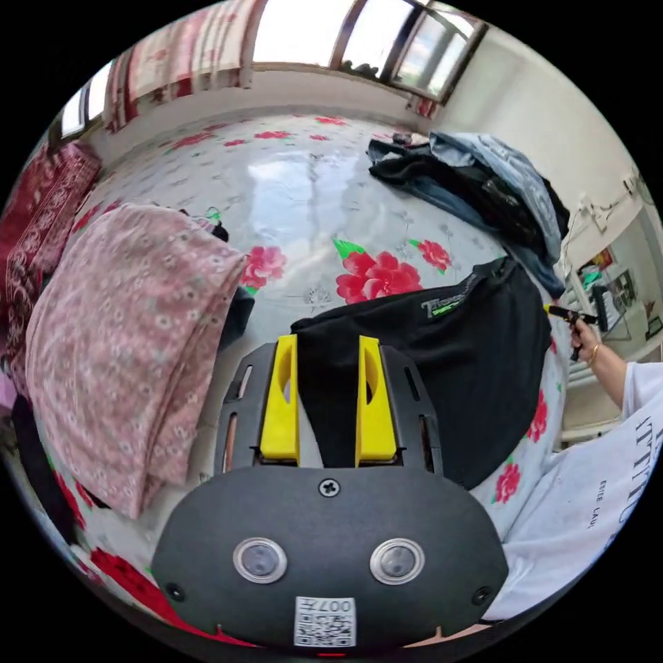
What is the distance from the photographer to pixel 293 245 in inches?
10.93

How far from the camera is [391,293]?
0.277 meters

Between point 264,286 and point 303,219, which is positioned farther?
point 303,219

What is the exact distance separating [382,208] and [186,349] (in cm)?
43.3

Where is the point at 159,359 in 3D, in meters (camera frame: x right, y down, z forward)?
(-0.142, 0.019, 0.120)

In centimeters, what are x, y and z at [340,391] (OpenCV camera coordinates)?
(0.7, 6.0, 20.7)

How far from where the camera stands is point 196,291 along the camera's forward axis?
0.135 meters

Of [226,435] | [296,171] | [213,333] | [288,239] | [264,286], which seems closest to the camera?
[226,435]

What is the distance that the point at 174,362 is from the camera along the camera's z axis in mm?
126

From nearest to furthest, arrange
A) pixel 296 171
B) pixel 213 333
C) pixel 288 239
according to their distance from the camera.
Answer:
pixel 213 333, pixel 288 239, pixel 296 171

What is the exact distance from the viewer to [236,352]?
0.205 meters

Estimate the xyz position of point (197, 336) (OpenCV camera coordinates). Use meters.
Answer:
(-0.116, 0.001, 0.141)

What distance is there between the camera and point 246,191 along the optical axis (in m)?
0.316

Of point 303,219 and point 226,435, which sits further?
point 303,219

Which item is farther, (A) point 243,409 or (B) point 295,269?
(B) point 295,269

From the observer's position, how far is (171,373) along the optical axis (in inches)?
4.94

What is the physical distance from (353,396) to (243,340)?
139mm

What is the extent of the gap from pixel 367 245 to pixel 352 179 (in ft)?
0.862

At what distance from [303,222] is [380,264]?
153 millimetres

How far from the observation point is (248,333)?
0.708 feet

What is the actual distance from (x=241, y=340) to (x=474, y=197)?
70.5 cm

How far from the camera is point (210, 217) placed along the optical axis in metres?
0.274

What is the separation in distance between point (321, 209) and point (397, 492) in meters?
0.403
